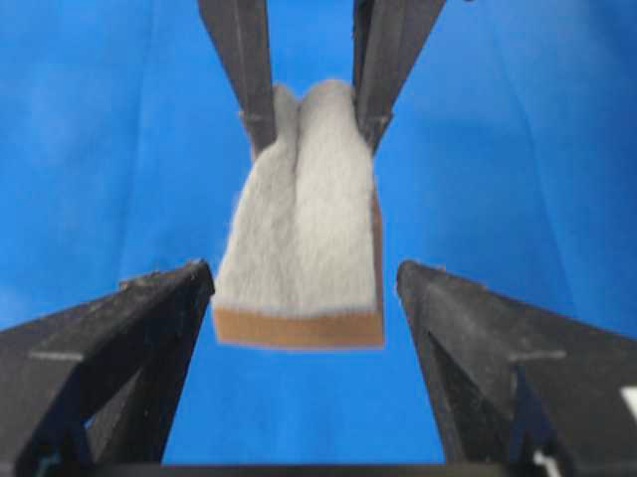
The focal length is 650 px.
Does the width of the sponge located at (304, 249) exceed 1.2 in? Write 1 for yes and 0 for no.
1
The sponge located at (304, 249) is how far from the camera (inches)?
Looking through the camera, the sponge located at (304, 249) is about 8.8 in away.
